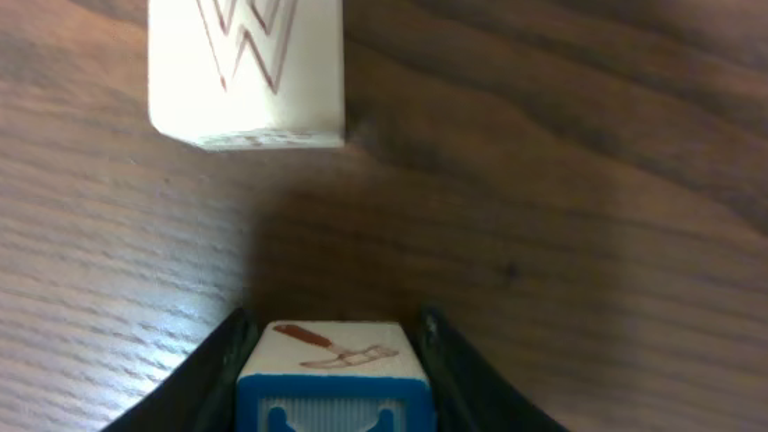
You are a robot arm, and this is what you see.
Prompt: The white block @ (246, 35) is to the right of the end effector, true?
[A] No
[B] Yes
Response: [A]

